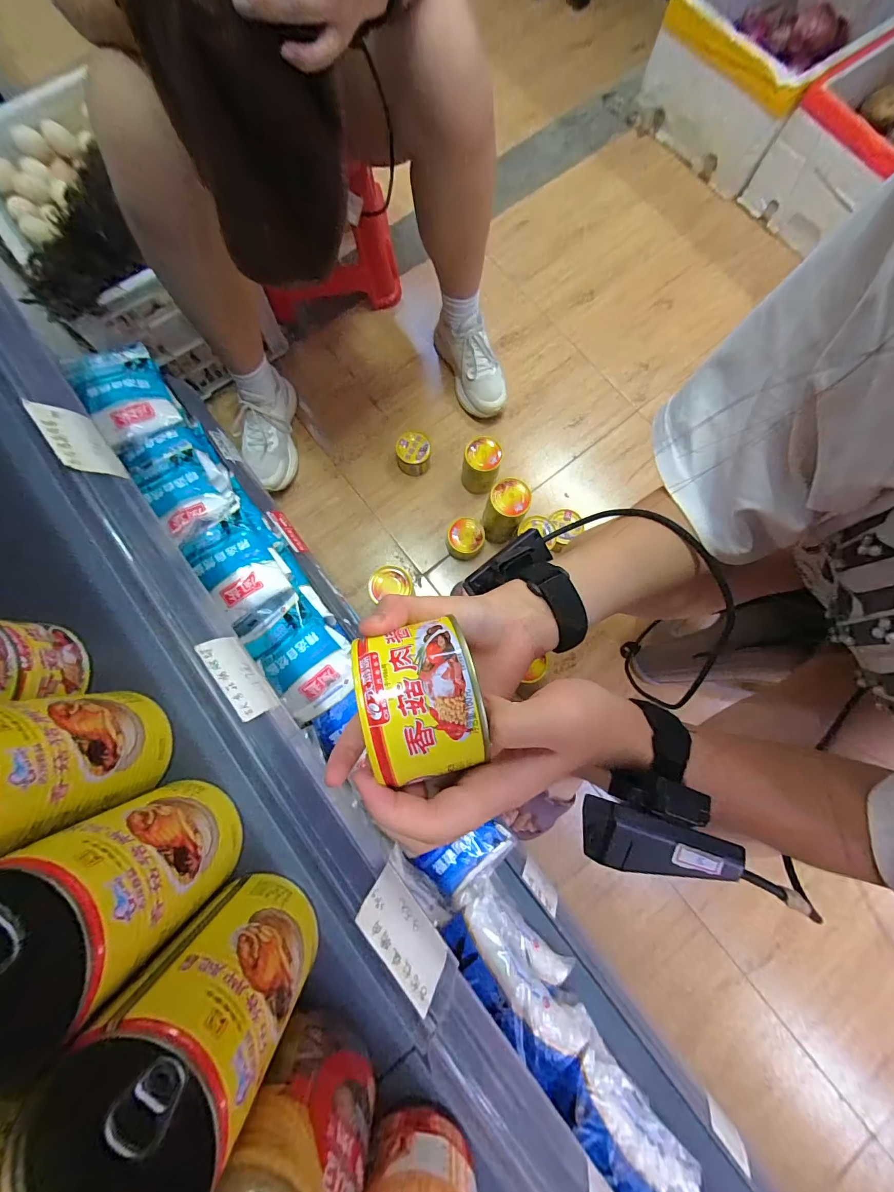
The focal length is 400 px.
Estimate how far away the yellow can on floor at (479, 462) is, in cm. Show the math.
Endpoints: (487, 436), (473, 494)
Real size ≈ 11.7 cm
Size in the image = √((487 − 473)² + (494 − 436)²) = 60 px
Distance from the camera = focal length × real size / size in the image = 400 × 11.7 / 60 = 78.0 cm
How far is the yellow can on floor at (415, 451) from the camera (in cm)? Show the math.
Endpoints: (412, 431), (413, 476)
Real size ≈ 9.3 cm
Size in the image = √((413 − 412)² + (476 − 431)²) = 45 px
Distance from the camera = focal length × real size / size in the image = 400 × 9.3 / 45 = 82.7 cm
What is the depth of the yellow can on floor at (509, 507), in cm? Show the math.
Endpoints: (520, 479), (488, 542)
Real size ≈ 13.2 cm
Size in the image = √((520 − 488)² + (542 − 479)²) = 71 px
Distance from the camera = focal length × real size / size in the image = 400 × 13.2 / 71 = 74.4 cm
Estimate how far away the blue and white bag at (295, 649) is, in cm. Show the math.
Endpoints: (267, 601), (339, 702)
Real size ≈ 17.1 cm
Size in the image = √((339 − 267)² + (702 − 601)²) = 124 px
Distance from the camera = focal length × real size / size in the image = 400 × 17.1 / 124 = 55.2 cm
